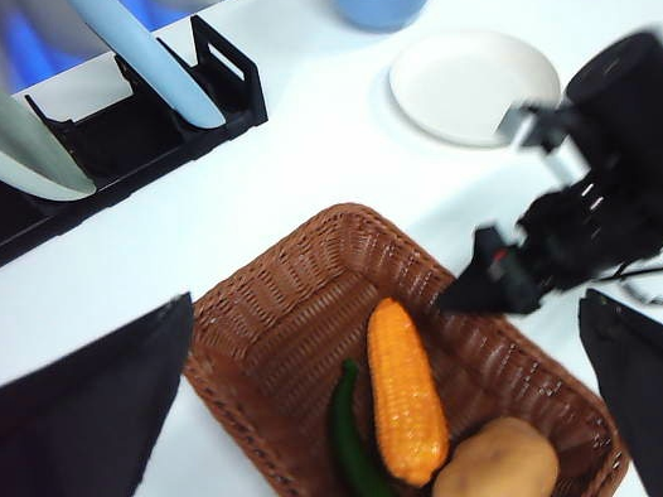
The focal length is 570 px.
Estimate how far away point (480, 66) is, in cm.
73.3
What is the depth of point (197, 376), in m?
0.41
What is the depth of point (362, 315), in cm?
50.4
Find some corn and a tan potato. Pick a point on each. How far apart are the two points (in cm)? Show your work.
Corn: at (409, 414), depth ≈ 40.3 cm
Tan potato: at (507, 459), depth ≈ 37.5 cm
Offset in the image plane ≈ 6.6 cm
Depth offset = 40.3 − 37.5 = 2.8 cm
Total distance = √(offset in the image plane² + depth offset²) = √(6.6² + 2.8²) = 7.2 cm
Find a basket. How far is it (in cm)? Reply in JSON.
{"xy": [276, 327], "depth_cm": 49.5}
